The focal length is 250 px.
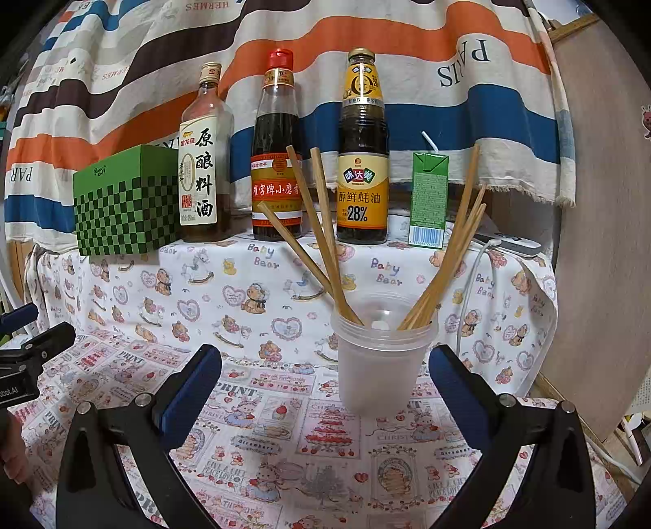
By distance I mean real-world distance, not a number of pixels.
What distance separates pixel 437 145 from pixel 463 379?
0.997 ft

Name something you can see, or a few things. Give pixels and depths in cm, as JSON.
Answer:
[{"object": "green drink carton", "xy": [429, 199], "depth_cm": 24.5}]

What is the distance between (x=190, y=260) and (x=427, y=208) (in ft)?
0.904

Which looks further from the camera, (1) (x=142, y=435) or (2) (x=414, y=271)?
(2) (x=414, y=271)

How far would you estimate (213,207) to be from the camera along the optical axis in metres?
0.273

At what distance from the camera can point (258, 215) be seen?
27.6 centimetres

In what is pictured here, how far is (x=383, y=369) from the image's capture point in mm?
184

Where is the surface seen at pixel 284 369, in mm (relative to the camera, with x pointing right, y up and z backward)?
(-50, -115, -282)

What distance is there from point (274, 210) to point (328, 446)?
0.244 m

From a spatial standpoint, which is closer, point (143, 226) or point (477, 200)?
point (477, 200)

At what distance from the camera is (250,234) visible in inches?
12.59

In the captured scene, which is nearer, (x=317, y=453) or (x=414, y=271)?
(x=317, y=453)

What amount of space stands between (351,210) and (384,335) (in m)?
0.141

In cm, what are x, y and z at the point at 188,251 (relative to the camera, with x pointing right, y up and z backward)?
(-16.0, 2.6, -26.0)

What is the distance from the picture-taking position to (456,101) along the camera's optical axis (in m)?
0.238

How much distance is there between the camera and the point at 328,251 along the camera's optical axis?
0.199 meters

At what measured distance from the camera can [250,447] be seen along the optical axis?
0.550 ft

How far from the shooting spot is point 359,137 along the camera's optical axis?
0.766ft
